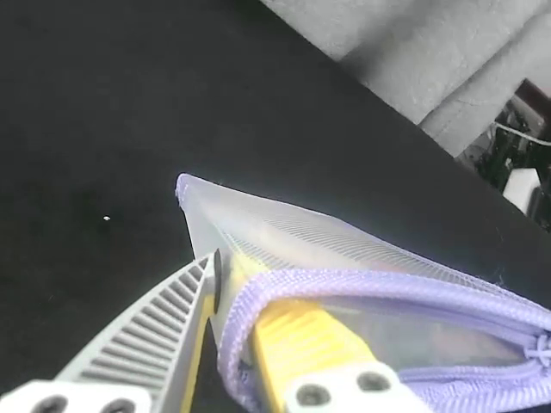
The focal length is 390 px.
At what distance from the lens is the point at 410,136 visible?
385 millimetres

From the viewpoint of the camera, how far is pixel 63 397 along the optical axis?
0.071 m

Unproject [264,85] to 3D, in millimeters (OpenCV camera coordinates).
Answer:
(-2, -106, 356)

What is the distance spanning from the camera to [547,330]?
0.130 meters

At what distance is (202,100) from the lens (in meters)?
0.333

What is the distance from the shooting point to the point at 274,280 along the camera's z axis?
4.23 inches

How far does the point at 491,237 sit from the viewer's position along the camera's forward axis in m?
0.371

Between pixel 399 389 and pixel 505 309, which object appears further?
pixel 505 309

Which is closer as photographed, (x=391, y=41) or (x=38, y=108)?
(x=38, y=108)

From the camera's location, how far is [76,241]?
0.270 meters

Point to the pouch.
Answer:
[344,249]

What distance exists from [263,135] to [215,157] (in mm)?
49

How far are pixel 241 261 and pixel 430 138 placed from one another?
321mm

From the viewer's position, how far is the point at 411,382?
0.418 ft

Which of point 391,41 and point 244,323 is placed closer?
point 244,323

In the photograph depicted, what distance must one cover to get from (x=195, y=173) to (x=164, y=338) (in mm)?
224

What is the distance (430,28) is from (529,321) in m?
0.310

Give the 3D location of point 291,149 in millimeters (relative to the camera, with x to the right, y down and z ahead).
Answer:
(22, -46, 341)
